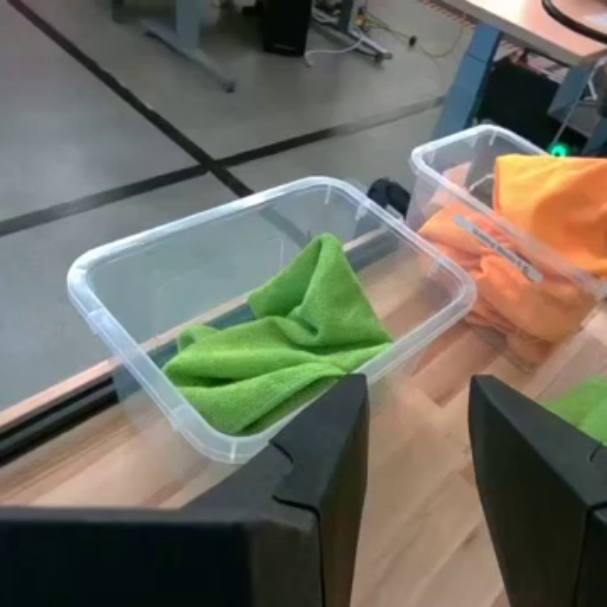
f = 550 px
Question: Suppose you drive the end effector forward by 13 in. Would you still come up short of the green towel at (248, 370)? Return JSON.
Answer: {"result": false}

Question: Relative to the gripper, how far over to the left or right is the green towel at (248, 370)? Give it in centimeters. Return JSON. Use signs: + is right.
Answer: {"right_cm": -9.7}

